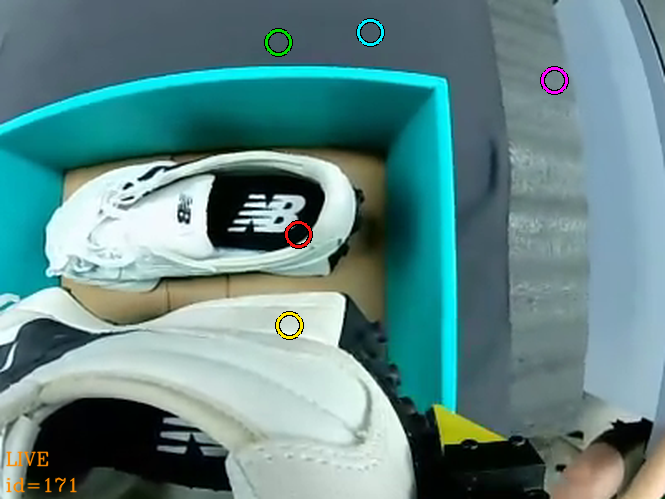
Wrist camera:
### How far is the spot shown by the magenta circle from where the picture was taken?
13.6 in

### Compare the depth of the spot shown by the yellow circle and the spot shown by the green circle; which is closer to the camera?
the spot shown by the yellow circle

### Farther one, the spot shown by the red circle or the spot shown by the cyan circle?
the spot shown by the cyan circle

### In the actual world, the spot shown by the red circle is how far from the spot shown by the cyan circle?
9.6 in

